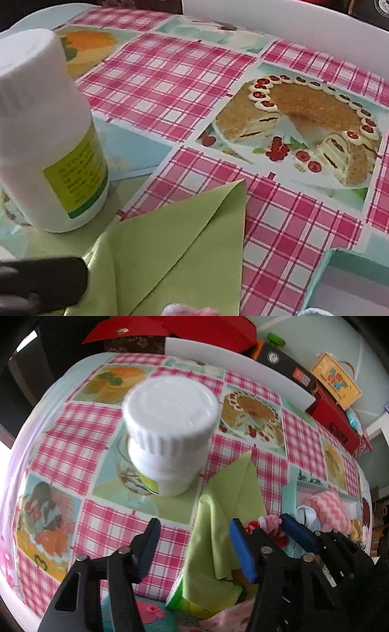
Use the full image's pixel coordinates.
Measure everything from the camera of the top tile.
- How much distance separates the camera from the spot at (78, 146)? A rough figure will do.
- The spot at (78, 146) sits about 143 mm away.
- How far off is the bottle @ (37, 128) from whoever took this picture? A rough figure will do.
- 124 mm, roughly.
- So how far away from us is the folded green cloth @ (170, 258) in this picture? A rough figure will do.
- That's 155 mm.
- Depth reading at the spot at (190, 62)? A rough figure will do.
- Its depth is about 277 mm.
